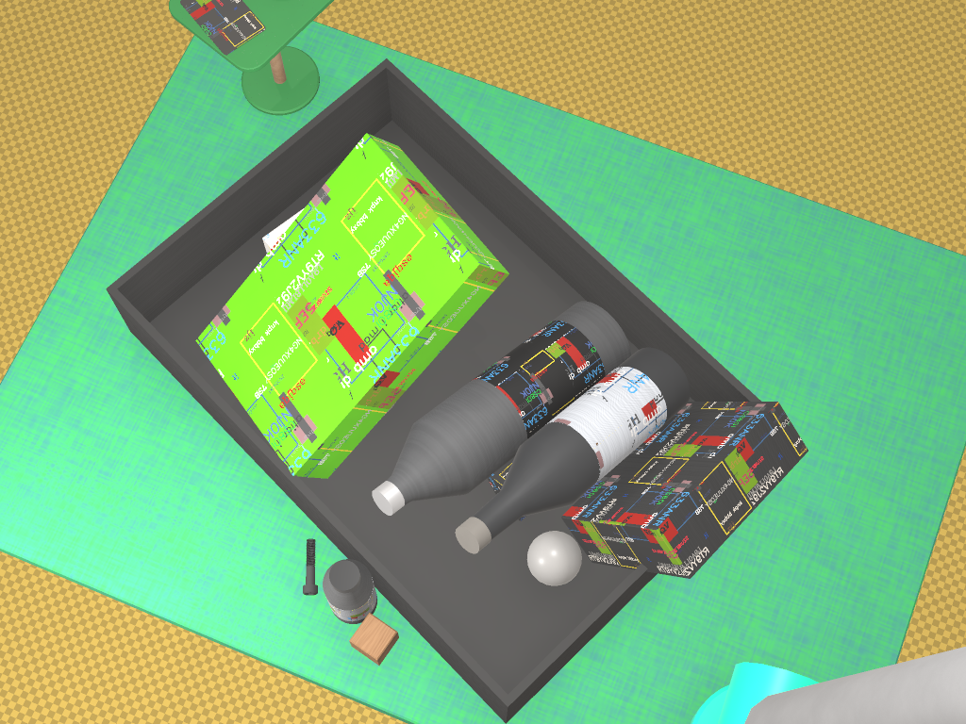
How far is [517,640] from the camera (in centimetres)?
160.2

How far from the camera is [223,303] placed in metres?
1.735

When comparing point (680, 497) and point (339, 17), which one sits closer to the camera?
point (680, 497)

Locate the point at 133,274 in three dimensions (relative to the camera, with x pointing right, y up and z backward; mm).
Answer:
(-366, 91, -1620)

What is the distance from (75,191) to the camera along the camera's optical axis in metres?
2.511

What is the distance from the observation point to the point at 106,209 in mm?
1780

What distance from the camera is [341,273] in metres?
1.538

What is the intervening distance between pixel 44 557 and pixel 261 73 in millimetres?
619

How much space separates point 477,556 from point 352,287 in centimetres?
32.3

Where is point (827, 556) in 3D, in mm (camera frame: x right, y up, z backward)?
(365, -206, -1637)

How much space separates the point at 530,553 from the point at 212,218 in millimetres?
494

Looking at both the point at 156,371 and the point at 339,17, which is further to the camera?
the point at 339,17

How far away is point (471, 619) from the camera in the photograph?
161.0 cm

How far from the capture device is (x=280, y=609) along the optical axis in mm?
1616

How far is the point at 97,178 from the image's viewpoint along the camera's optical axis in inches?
99.20

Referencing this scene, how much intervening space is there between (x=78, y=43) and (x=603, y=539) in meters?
1.516
